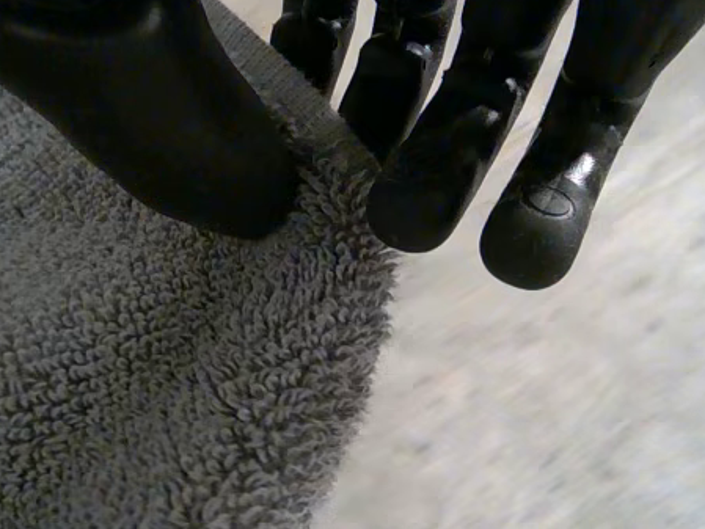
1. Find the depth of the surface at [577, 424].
54.0 centimeters
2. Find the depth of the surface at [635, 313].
60.5 centimeters
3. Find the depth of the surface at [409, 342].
56.6 centimeters
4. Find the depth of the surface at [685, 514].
50.9 centimeters
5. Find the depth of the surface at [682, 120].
73.9 centimeters
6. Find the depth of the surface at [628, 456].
53.0 centimeters
